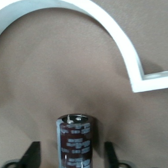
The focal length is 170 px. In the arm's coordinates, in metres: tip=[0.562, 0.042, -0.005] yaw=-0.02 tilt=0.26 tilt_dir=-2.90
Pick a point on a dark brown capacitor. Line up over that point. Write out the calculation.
Dark brown capacitor: pixel (75, 145)
Spot straight below the gripper: (71, 156)
Offset right in the image ≈ 0.013 m
Offset up in the image ≈ 0.024 m
Image right, in the arm's axes = (cos(yaw), sin(yaw)) = (cos(-0.02), sin(-0.02)) = (1.000, -0.020)
Image up, in the arm's axes = (-sin(yaw), cos(yaw)) = (0.020, 1.000)
Move = offset right × image right + offset up × image up = 0.013 × (1.000, -0.020) + 0.024 × (0.020, 1.000) = (0.013, 0.024) m
Goal = tip + move = (0.562, 0.042) + (0.013, 0.024) = (0.575, 0.066) m
Length of the move = √(0.013² + 0.024²) = 0.027 m
Lined up before the move (within 0.02 m)? 0.027 ≥ 0.02, so no
